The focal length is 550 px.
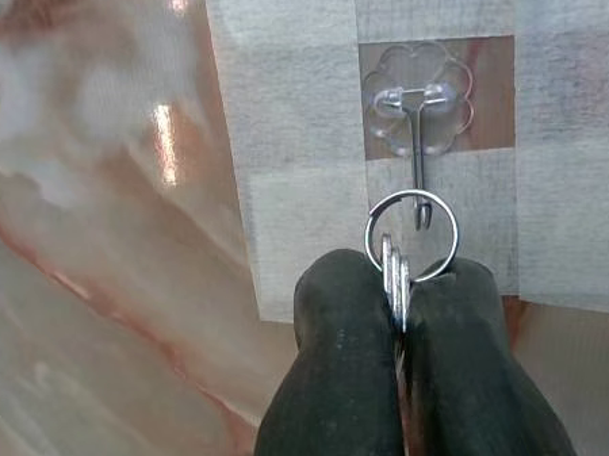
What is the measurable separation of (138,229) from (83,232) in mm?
19

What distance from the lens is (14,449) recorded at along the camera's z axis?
21.4cm

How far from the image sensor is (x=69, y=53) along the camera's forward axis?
0.135 m

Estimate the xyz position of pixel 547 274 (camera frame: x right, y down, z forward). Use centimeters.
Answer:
(5.0, 1.0, 11.0)

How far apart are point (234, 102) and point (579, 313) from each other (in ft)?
0.282

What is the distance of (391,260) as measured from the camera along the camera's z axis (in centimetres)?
11.2

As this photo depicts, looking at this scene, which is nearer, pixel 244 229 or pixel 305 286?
pixel 305 286

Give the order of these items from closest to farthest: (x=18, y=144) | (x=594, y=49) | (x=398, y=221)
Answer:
(x=594, y=49)
(x=398, y=221)
(x=18, y=144)

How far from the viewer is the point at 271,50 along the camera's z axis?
0.115 meters

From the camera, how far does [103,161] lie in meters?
0.143

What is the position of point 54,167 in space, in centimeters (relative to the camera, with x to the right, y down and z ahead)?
(-6.5, -1.6, 15.0)

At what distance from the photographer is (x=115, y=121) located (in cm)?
13.7

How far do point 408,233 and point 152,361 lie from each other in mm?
91

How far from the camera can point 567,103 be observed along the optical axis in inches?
3.92

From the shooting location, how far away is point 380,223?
0.123m

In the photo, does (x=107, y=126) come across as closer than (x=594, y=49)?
No
